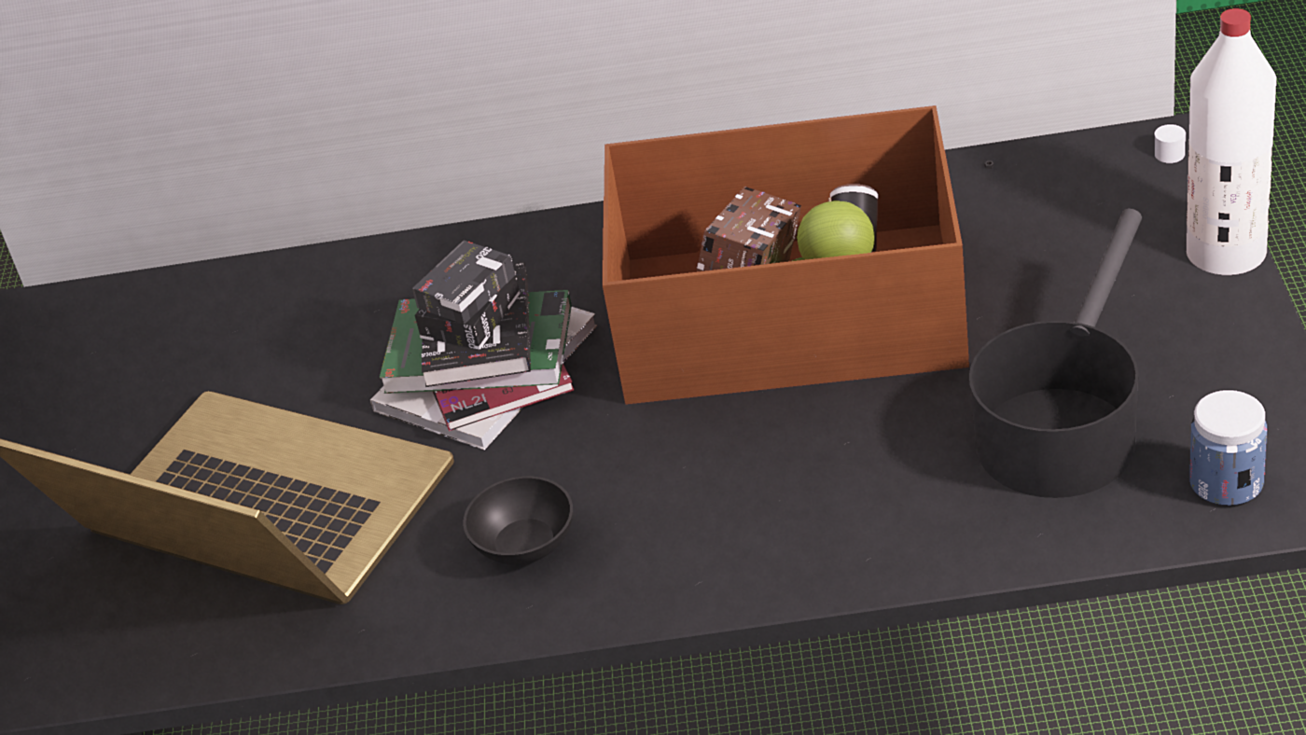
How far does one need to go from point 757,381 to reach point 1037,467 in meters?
0.351

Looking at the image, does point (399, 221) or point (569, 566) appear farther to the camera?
point (399, 221)

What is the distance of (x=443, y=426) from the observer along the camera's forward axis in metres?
2.456

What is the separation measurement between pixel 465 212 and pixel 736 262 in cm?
67.4

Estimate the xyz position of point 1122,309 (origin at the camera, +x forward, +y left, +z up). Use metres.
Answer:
(2.469, -0.522, 0.065)

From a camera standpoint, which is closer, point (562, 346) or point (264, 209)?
point (562, 346)

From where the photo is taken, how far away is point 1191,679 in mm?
3017

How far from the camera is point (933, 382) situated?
2419mm

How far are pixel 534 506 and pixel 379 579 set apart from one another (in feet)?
0.584

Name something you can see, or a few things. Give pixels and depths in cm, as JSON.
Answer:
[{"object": "cylinder", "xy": [1170, 144], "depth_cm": 263.9}]

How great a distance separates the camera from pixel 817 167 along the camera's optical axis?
101.04 inches

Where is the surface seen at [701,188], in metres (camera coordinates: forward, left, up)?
(2.585, -0.057, 0.208)

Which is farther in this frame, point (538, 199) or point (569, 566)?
point (538, 199)

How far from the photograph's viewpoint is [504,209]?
2.997 m

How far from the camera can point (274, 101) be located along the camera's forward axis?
286.2cm

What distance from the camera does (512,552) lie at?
2.304 metres

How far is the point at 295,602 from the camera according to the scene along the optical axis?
7.542 feet

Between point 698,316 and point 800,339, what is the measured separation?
0.116m
